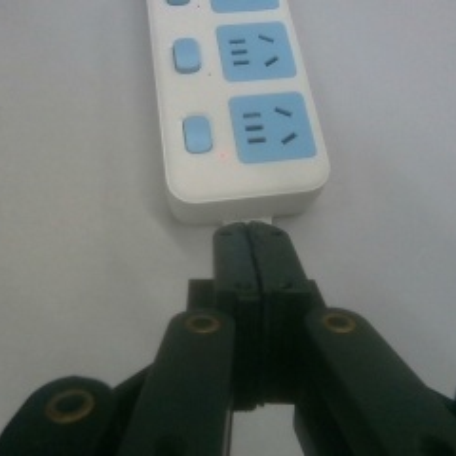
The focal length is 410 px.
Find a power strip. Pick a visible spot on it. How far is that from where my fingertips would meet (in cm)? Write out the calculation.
Where the fingertips would meet: at (242, 259), depth ~ 11.2 cm
Power strip: at (246, 156), depth ~ 17.6 cm
Forward = object depth - fingertip depth = 17.6 - 11.2 = 6.4 cm
Right of the fingertips ~ 0.7 cm
Down from the fingertips ~ -3.9 cm
Distance = sqrt(forward**2 + right**2 + down**2) = sqrt(6.4**2 + 0.7**2 + (-3.9)**2) = 7.5 cm
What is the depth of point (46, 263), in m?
0.185
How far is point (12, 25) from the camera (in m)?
0.229
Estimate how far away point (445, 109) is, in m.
0.223
